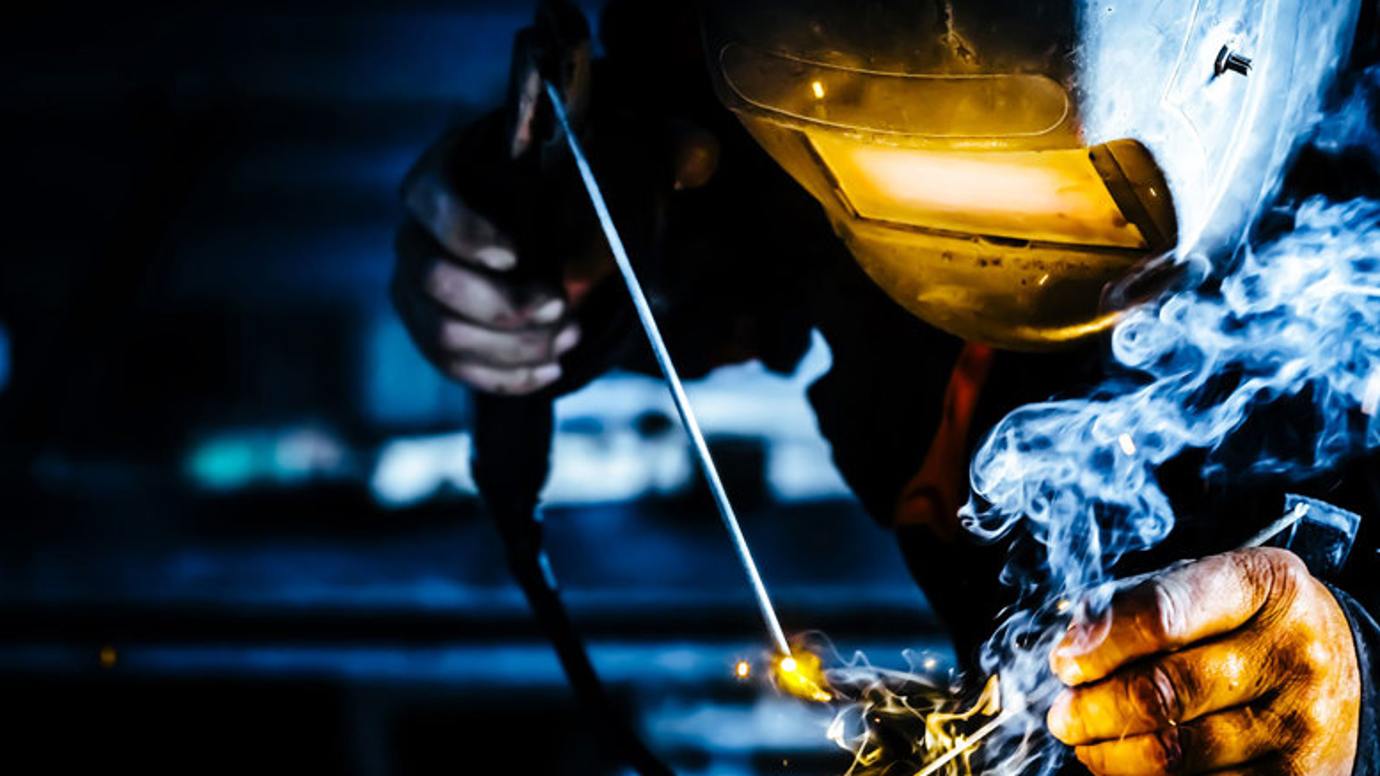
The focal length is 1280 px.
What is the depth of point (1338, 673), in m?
0.406
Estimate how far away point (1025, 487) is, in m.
0.633
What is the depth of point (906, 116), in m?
0.390
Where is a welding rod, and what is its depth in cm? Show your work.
Location: (672, 379)
Endpoints: (549, 86), (789, 656)
Size in the image = sqrt((789 - 549)^2 + (656 - 86)^2) = 618 px
Actual size: about 24.3 cm
Distance from the camera = focal length * actual size / size in the image = 1280 * 24.3 / 618 = 50.3 cm
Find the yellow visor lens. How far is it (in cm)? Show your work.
Location: (981, 192)
Endpoints: (824, 164), (1141, 235)
Size in the image = sqrt((1141 - 824)^2 + (235 - 164)^2) = 325 px
Actual size: about 10.9 cm
Distance from the camera = focal length * actual size / size in the image = 1280 * 10.9 / 325 = 42.9 cm
